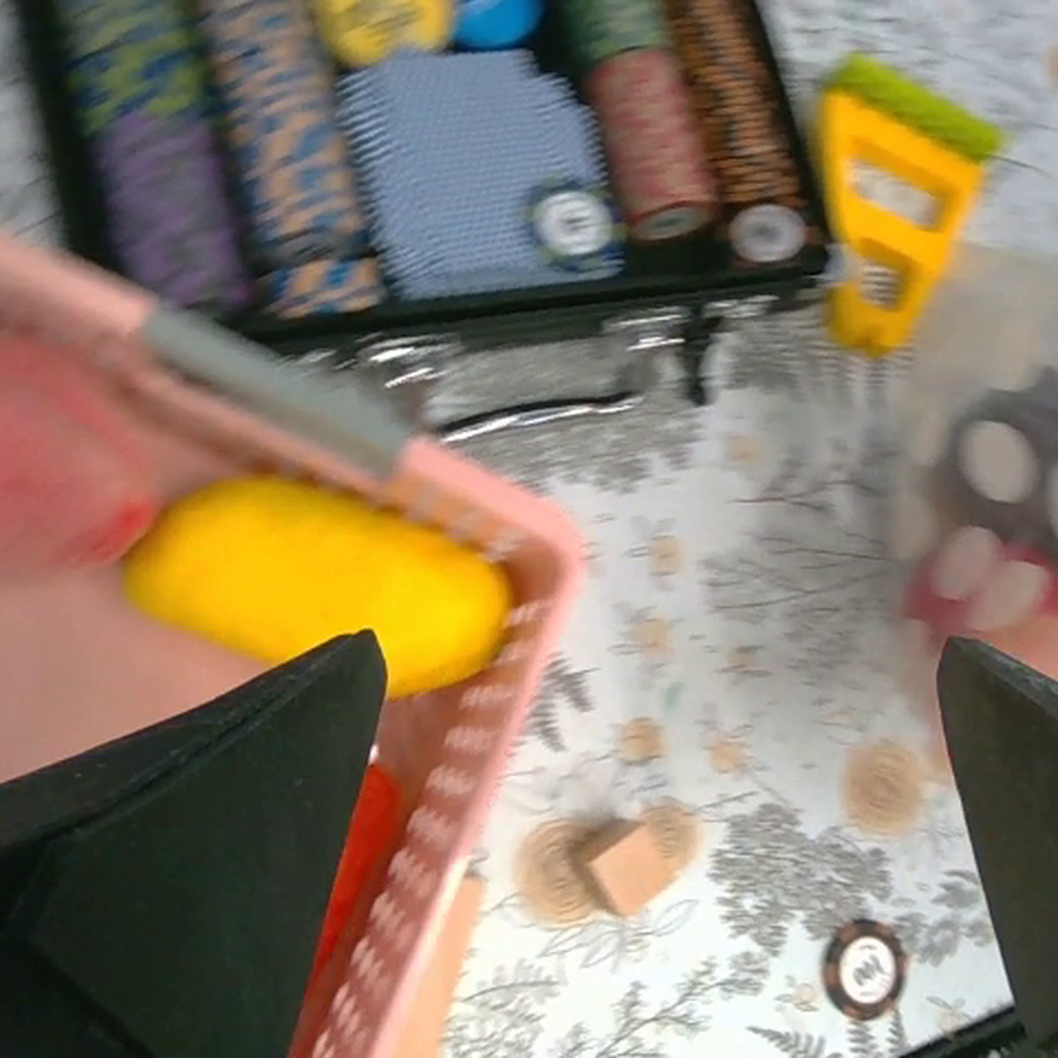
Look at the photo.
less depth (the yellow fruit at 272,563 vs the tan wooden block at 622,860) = yellow fruit
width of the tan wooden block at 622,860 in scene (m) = 0.026
